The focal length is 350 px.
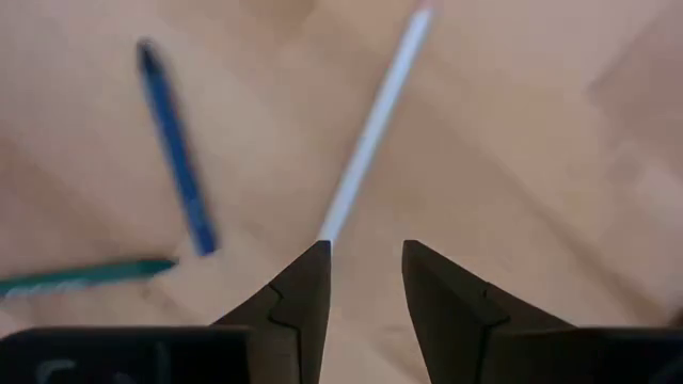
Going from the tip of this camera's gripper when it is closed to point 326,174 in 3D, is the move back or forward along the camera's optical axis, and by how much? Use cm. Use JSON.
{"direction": "forward", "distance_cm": 3.3}

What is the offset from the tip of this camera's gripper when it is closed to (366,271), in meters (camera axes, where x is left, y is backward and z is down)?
(-0.001, -0.037, 0.014)

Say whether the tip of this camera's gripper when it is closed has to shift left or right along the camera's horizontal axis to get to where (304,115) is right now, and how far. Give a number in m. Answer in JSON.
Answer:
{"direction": "left", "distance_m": 0.024}

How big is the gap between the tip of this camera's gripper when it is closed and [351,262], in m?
0.04

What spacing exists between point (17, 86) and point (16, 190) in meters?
0.04

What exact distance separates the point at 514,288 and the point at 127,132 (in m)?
0.17

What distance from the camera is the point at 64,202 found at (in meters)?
0.14

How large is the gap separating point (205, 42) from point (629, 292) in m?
0.20

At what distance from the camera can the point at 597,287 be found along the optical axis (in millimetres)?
146

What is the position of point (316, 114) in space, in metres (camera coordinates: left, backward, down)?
(0.009, -0.140, -0.032)

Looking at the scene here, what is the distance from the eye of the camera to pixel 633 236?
0.471 ft

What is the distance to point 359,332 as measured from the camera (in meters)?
0.15

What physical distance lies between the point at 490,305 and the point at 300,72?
0.11m

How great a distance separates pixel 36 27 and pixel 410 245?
0.17m

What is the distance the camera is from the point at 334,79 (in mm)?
139

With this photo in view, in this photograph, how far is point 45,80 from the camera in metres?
0.14

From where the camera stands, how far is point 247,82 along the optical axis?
139 millimetres

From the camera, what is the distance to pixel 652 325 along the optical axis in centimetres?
14.7

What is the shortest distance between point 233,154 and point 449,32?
10.0 centimetres

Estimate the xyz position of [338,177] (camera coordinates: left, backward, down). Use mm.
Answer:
(0, -142, -7)

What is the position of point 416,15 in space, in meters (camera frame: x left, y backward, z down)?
(-0.031, -0.136, -0.071)

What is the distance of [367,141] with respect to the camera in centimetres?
14.0
